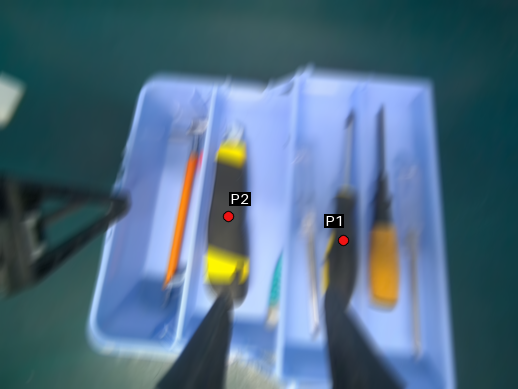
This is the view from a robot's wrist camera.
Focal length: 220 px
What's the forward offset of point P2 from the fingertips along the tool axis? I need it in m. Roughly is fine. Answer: 0.12 m ahead.
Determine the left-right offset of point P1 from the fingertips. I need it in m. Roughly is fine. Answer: 0.06 m right, roughly.
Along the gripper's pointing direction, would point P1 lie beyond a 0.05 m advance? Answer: Yes
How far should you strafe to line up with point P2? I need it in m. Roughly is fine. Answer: Around 0.04 m left.
